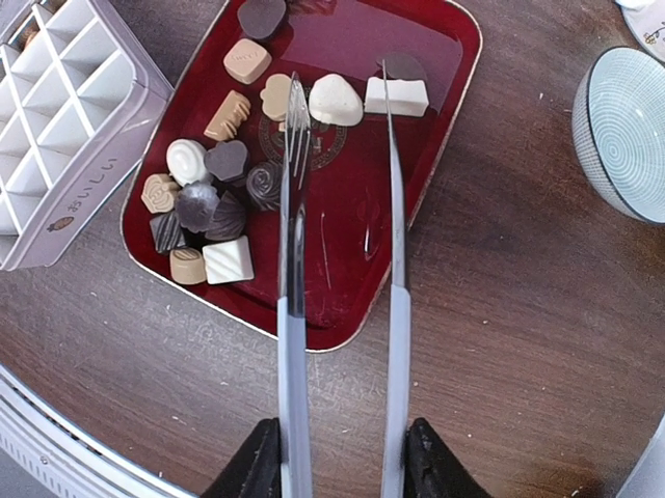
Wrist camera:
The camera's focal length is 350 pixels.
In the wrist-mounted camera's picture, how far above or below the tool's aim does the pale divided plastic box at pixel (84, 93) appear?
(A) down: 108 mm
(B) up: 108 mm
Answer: B
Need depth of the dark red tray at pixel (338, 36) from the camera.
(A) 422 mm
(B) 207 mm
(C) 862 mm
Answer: B
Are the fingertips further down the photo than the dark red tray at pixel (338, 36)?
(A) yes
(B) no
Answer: A
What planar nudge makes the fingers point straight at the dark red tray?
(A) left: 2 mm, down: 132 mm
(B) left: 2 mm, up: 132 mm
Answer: B
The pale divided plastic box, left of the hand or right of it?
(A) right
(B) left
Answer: B
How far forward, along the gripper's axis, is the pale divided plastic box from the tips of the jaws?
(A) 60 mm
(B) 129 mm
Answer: B
